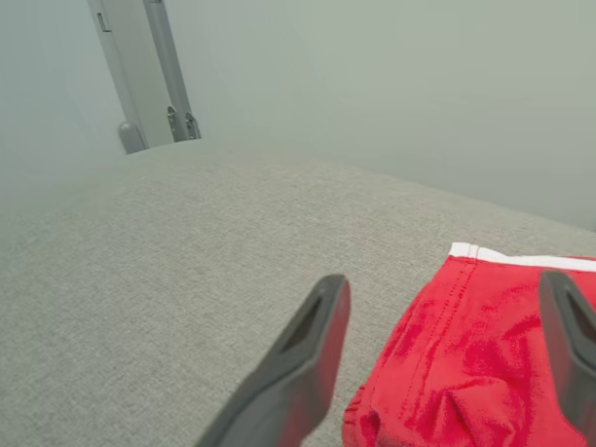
Query: Depth-wise, the spot at pixel x=538, y=377 or the spot at pixel x=563, y=153: which comes first?
Result: The spot at pixel x=538, y=377.
Query: How far back from the lens is the spot at pixel x=211, y=202?
Result: 0.464 m.
Query: What distance is the spot at pixel x=68, y=114 from the camera at?
Result: 1.190 m.
